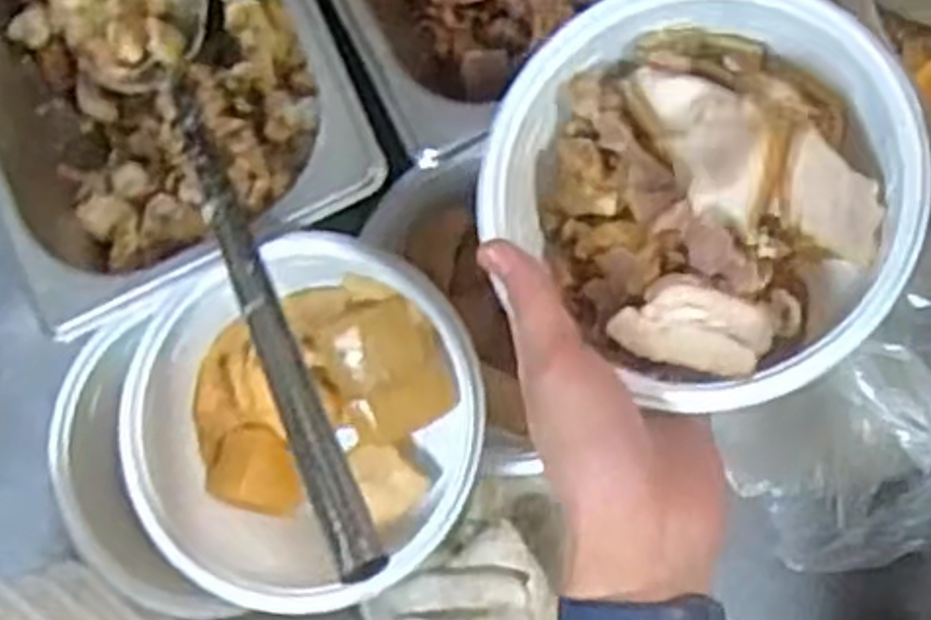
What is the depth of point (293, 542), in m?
0.53
